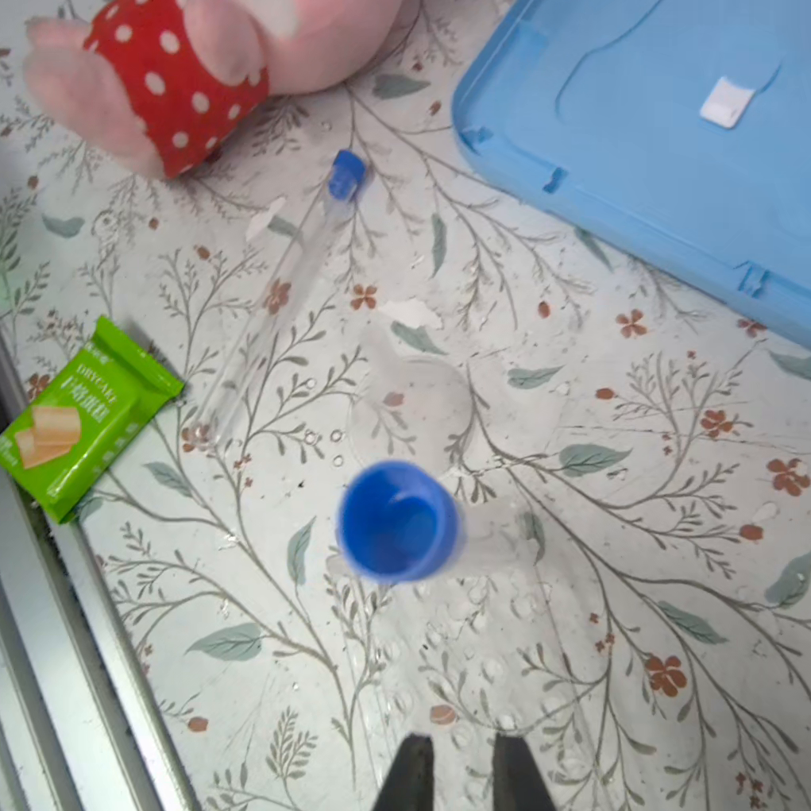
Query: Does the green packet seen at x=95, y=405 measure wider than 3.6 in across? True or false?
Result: False.
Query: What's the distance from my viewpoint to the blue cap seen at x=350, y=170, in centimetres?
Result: 27.4 cm.
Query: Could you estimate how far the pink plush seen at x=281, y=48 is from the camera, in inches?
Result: Depth: 9.9 in.
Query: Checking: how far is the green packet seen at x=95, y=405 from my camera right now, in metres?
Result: Somewhere near 0.250 m.
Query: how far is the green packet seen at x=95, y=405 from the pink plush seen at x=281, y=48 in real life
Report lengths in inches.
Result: I'd say 7.1 in.
